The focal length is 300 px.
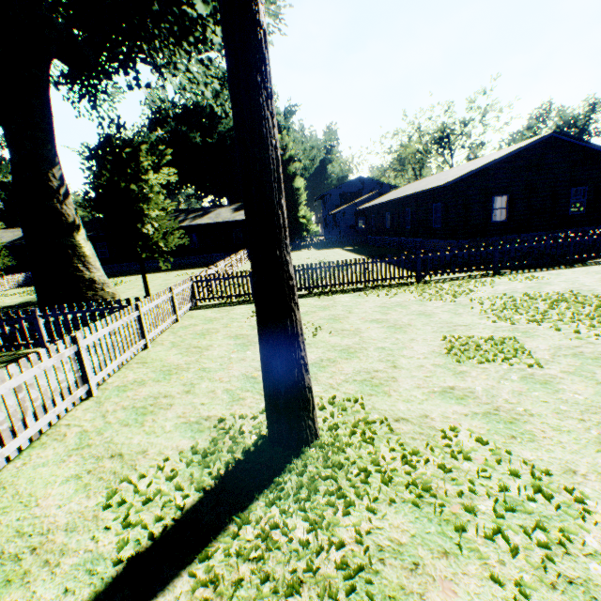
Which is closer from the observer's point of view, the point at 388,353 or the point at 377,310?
the point at 388,353

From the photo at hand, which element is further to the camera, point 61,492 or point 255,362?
point 255,362

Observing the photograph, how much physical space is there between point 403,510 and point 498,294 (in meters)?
9.37

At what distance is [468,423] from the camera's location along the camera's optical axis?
13.4 ft

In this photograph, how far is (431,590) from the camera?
2307 mm

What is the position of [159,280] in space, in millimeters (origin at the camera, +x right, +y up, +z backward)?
(-11199, 1600, -23812)

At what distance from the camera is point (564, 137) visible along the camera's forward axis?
17.3 meters

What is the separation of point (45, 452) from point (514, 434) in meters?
6.49

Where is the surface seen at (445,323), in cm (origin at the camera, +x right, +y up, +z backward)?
(382, -61, -791)

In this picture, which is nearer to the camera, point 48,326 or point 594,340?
point 594,340

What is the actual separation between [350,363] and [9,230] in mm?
53674

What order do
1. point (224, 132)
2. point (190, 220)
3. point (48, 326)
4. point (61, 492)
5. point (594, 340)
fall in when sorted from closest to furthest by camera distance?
1. point (61, 492)
2. point (594, 340)
3. point (48, 326)
4. point (190, 220)
5. point (224, 132)

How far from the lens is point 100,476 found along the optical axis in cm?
381

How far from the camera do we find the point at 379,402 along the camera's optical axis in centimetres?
477

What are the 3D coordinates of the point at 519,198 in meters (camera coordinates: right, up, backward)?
(13.43, 6.24, -18.41)

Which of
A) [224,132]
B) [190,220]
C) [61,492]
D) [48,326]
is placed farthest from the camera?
[224,132]

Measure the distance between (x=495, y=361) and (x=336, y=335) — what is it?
138 inches

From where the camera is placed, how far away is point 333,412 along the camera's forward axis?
457 centimetres

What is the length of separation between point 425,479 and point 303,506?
4.32 ft

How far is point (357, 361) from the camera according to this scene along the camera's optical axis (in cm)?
628

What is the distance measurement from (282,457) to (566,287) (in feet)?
36.1

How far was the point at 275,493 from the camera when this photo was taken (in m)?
3.30

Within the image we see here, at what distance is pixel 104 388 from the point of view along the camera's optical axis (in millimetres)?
6234
